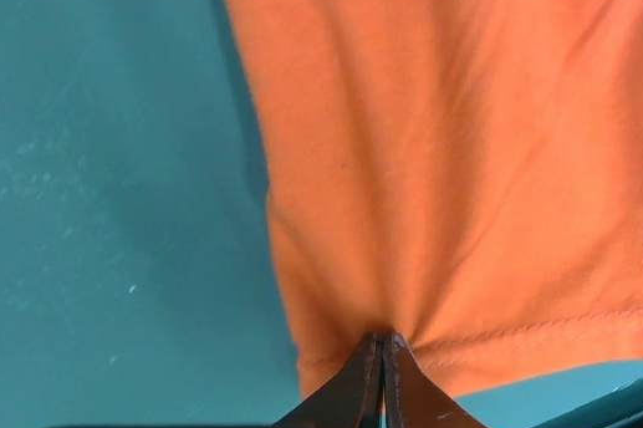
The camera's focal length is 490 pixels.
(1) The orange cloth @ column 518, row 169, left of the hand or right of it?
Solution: Looks like right.
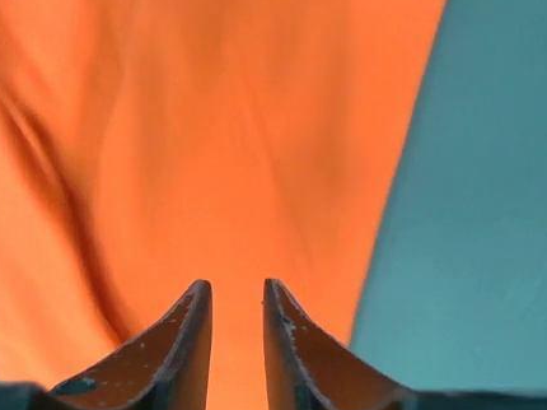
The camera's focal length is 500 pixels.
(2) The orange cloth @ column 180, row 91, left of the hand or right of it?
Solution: Looks like left.
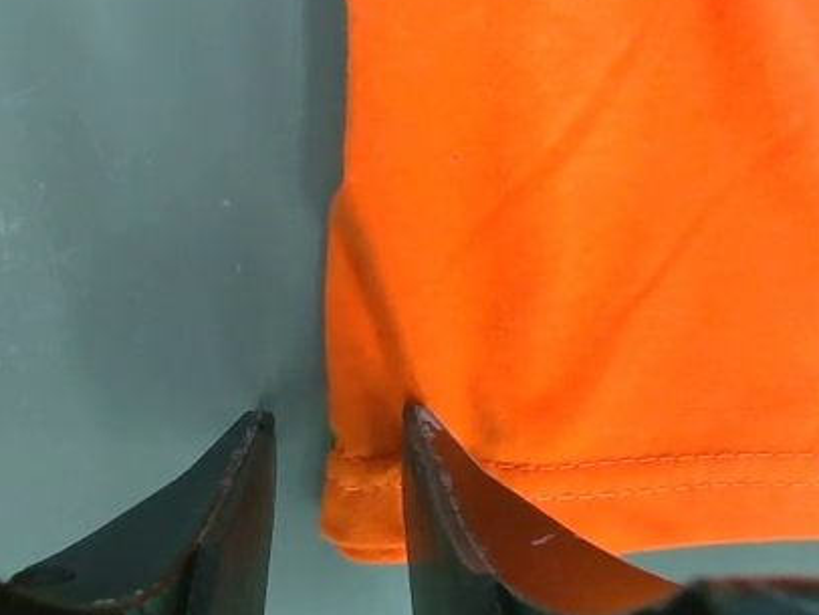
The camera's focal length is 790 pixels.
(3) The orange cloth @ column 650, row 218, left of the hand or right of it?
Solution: Looks like right.
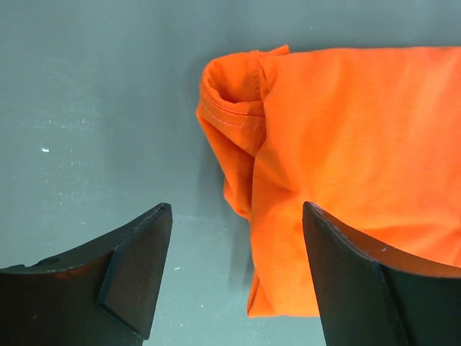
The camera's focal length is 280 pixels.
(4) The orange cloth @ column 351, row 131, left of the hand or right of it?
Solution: Looks like right.
